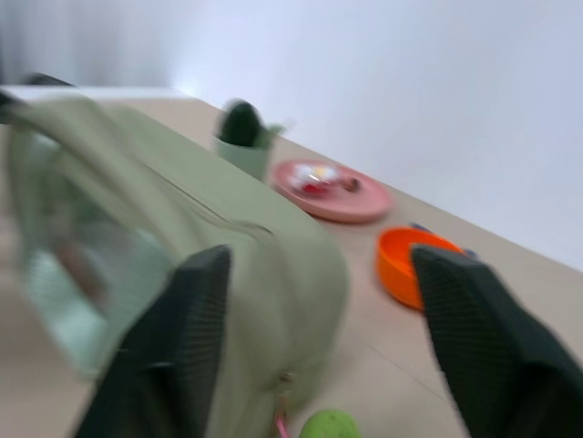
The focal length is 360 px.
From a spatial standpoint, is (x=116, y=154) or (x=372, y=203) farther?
(x=372, y=203)

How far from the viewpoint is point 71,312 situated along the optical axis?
0.739 ft

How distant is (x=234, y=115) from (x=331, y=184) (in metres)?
0.235

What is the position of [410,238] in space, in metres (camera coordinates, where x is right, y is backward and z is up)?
(0.144, -0.423, -0.021)

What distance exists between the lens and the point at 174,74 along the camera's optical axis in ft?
3.182

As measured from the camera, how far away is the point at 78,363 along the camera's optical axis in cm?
22.0

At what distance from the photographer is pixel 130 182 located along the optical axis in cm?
17.3

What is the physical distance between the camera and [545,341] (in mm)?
63

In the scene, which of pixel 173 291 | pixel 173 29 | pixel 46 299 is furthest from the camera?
pixel 173 29

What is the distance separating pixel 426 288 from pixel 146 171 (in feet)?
0.488

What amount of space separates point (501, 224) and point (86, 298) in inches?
23.18

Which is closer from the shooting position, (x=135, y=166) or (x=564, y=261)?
(x=135, y=166)

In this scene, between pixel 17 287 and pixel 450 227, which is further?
pixel 450 227

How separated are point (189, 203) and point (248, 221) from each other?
29 millimetres

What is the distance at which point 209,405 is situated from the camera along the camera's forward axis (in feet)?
0.257

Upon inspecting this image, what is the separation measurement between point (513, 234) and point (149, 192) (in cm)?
58.4

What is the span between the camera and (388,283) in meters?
0.364

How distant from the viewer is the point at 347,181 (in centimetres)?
60.8

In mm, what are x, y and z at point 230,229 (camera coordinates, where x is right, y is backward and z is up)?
(-25, -161, -4)

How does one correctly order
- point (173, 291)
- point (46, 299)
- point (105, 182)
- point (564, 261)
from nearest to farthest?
point (173, 291), point (105, 182), point (46, 299), point (564, 261)

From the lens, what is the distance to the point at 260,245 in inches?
6.43

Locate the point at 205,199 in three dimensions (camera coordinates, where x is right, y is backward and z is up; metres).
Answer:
(-0.039, -0.172, 0.010)

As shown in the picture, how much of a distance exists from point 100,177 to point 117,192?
0.057 ft
